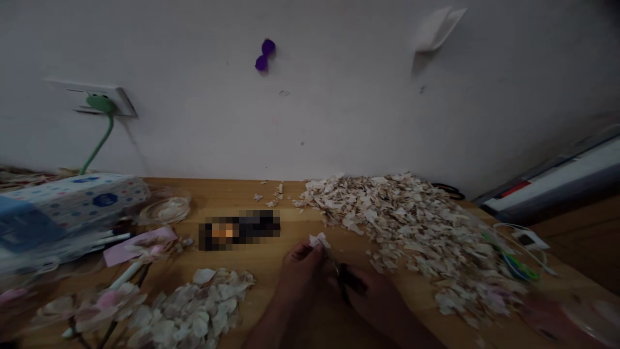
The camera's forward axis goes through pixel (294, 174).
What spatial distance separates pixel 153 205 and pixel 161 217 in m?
0.046

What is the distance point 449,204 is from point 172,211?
0.768 metres

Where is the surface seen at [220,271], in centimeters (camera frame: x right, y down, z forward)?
(-13.4, 23.6, 28.0)

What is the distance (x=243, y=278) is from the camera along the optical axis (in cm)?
27.6

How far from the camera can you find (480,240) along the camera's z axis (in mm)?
392

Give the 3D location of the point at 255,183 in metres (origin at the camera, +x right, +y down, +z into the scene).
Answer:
(-0.132, 0.043, 0.524)

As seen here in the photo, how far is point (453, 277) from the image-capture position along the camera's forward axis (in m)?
0.314

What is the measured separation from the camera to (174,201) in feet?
1.280

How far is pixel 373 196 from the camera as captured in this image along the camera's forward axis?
0.478 m

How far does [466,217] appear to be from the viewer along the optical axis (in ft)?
1.382

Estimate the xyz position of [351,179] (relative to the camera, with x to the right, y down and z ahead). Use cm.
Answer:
(20.8, 2.7, 55.7)

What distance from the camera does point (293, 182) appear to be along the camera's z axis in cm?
54.0

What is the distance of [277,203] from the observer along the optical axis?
447 mm

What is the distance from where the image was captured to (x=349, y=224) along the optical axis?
40.3 centimetres
